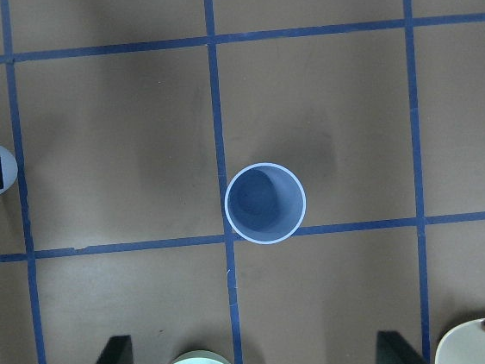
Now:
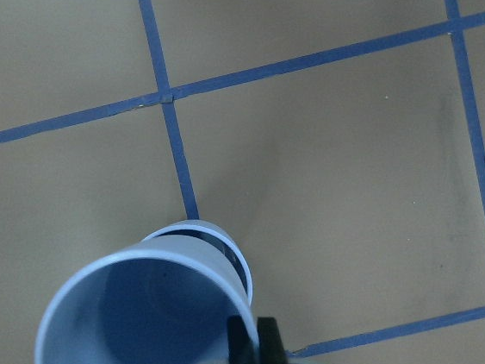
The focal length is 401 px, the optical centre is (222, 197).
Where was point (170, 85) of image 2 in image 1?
[13, 51]
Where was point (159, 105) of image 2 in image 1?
[4, 64]
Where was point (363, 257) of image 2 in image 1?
[132, 190]
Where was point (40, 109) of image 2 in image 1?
out of view
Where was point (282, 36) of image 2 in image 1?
[92, 30]
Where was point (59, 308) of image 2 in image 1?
out of view
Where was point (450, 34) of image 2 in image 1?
[206, 45]
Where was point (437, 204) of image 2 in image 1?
[186, 161]
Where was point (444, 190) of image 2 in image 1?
[191, 151]
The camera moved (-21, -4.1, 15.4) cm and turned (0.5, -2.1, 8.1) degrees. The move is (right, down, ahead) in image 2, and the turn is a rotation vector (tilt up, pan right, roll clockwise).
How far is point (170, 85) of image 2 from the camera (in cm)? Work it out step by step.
Match in image 1: (13, 51)
Lens distortion: small
With the camera's turn undone = (13, 51) rotated by (-0.5, 2.1, -8.1) degrees = (14, 87)
Shift in x = 14 - 170 = -156 px
Pixels from centre = 14 - 222 = -208 px
Depth = (focal length * move right - pixels from centre * move ahead) / shift = (401 * (-21) - (-208) * 15.4) / (-156) = (-8421 - (-3203.2)) / (-156) = -5217.8 / (-156) = 33.4 cm
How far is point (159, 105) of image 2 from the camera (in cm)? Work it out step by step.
Match in image 1: (4, 64)
Lens distortion: small
With the camera's turn undone = (4, 64) rotated by (-0.5, 2.1, -8.1) degrees = (7, 101)
Shift in x = 7 - 159 = -152 px
Pixels from centre = 7 - 222 = -215 px
Depth = (focal length * move right - pixels from centre * move ahead) / shift = (401 * (-21) - (-215) * 15.4) / (-152) = (-8421 - (-3311)) / (-152) = -5110 / (-152) = 33.6 cm
